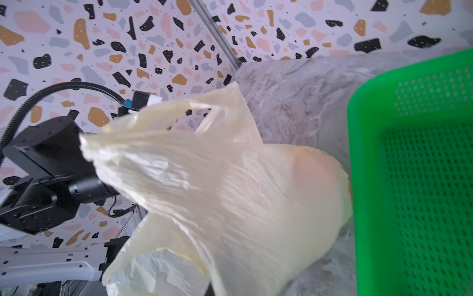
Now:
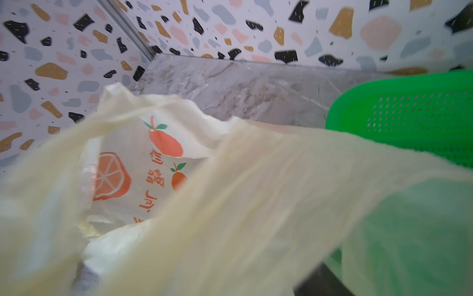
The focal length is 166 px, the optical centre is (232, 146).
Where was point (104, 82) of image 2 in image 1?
[206, 86]
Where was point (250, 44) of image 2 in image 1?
[328, 41]
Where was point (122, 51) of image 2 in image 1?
[218, 63]
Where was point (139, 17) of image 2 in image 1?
[234, 36]
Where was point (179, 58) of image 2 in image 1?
[261, 63]
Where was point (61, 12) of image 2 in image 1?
[188, 41]
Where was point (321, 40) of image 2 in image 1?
[410, 22]
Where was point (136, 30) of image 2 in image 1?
[229, 47]
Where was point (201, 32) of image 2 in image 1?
[282, 39]
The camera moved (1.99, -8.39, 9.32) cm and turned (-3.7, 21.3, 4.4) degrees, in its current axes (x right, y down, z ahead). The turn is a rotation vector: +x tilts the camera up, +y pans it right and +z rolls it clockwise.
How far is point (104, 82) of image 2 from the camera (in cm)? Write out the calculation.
Same point in image 1: (206, 86)
Lens distortion: small
Without the rotation = (206, 86) rotated by (3.7, -21.3, -4.4) degrees = (127, 68)
Parallax in x = 127 − 104 = 23 px
Pixels from centre = 127 − 232 = -105 px
Depth = (focal length × move right − pixels from centre × move ahead) ÷ parallax = (166 × 1.99 − (-105) × 9.32) ÷ 23 = (330.34 − (-978.6)) ÷ 23 = 1308.94 ÷ 23 = 56.9 cm
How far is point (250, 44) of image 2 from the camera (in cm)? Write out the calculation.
Same point in image 1: (328, 41)
Lens distortion: small, but non-square pixels can throw off triangulation
Estimated depth ≈ 43.0 cm
